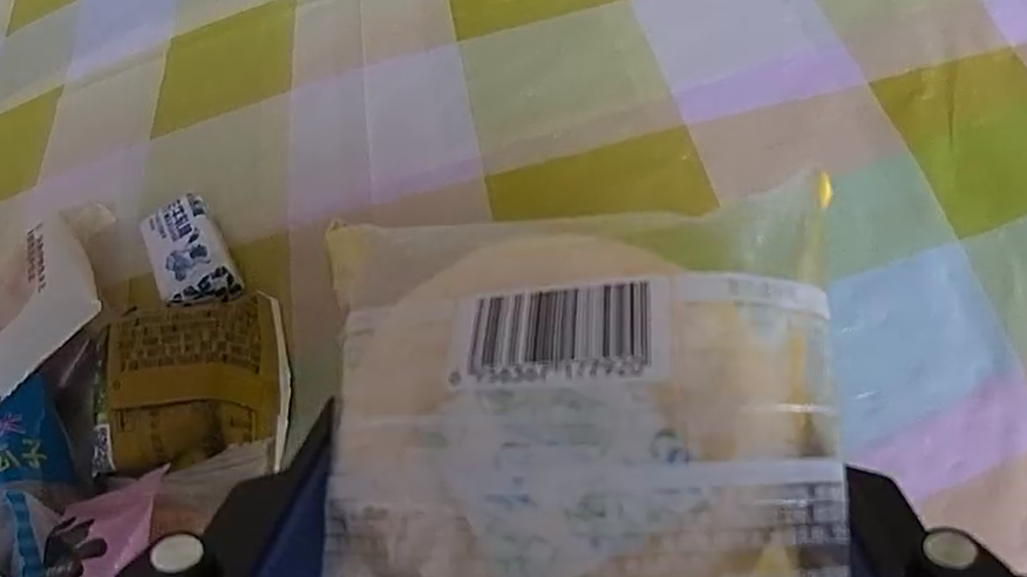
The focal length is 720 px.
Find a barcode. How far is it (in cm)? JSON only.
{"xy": [552, 332], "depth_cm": 9.4}
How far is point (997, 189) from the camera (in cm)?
17.0
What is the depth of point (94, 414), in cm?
14.5
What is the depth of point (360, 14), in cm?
23.5
